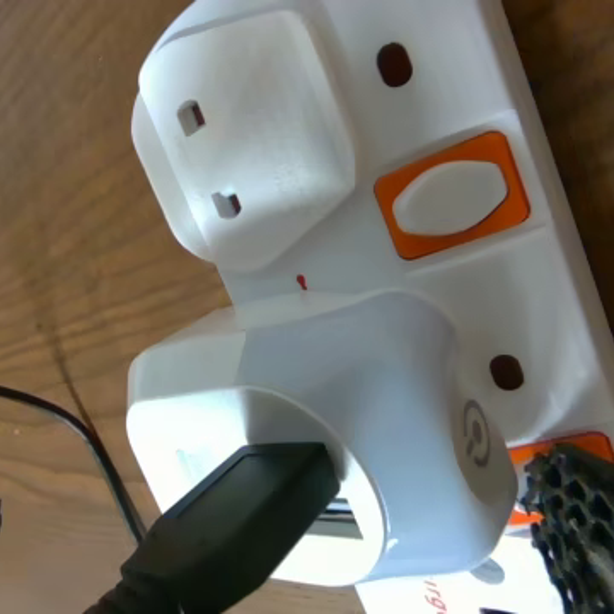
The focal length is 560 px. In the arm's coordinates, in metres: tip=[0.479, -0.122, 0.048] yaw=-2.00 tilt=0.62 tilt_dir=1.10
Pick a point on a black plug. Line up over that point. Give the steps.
Black plug: pixel (229, 503)
Where the gripper would land: (377, 369)
Offset right in the picture ≈ 0.010 m (as if seen from straight overhead; perspective puts the point's pixel left of the landing spot)
Offset up in the picture ≈ 0.019 m (as if seen from straight overhead; perspective puts the point's pixel below the landing spot)
Picture right, in the arm's axes = (cos(yaw), sin(yaw)) = (cos(-2.00), sin(-2.00)) = (-0.416, -0.909)
Picture up, in the arm's axes = (-sin(yaw), cos(yaw)) = (0.909, -0.416)
Move = offset right · picture right + offset up · picture up = 0.010 · (-0.416, -0.909) + 0.019 · (0.909, -0.416) = (0.013, -0.017) m
Target = tip + move = (0.479, -0.122) + (0.013, -0.017) = (0.492, -0.139) m
Length of the move = √(0.013² + (-0.017)²) = 0.021 m
Lined up to begin with (within 0.02 m)? 0.021 ≥ 0.02, so no
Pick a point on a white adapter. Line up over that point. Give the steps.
White adapter: pixel (382, 410)
Where the gripper would land: (377, 369)
Offset right in the picture ≈ 0.022 m
Offset up in the picture ≈ 0.027 m (as if seen from straight overhead; perspective puts the point's pixel below the landing spot)
Picture right, in the arm's axes = (cos(yaw), sin(yaw)) = (cos(-2.00), sin(-2.00)) = (-0.416, -0.909)
Picture up, in the arm's axes = (-sin(yaw), cos(yaw)) = (0.909, -0.416)
Move = offset right · picture right + offset up · picture up = 0.022 · (-0.416, -0.909) + 0.027 · (0.909, -0.416) = (0.015, -0.031) m
Target = tip + move = (0.479, -0.122) + (0.015, -0.031) = (0.494, -0.153) m
Length of the move = √(0.015² + (-0.031)²) = 0.034 m
Lined up to begin with (within 0.02 m)? 0.034 ≥ 0.02, so no
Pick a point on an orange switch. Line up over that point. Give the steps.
Orange switch: pixel (451, 191)
Where the gripper would land: (377, 369)
Offset right in the picture ≈ 0.018 m
Offset up in the picture ≈ 0.051 m
Picture right, in the arm's axes = (cos(yaw), sin(yaw)) = (cos(-2.00), sin(-2.00)) = (-0.416, -0.909)
Picture up, in the arm's axes = (-sin(yaw), cos(yaw)) = (0.909, -0.416)
Move = offset right · picture right + offset up · picture up = 0.018 · (-0.416, -0.909) + 0.051 · (0.909, -0.416) = (0.039, -0.038) m
Target = tip + move = (0.479, -0.122) + (0.039, -0.038) = (0.518, -0.160) m
Length of the move = √(0.039² + (-0.038)²) = 0.054 m
Lined up to begin with (within 0.02 m)? 0.054 ≥ 0.02, so no
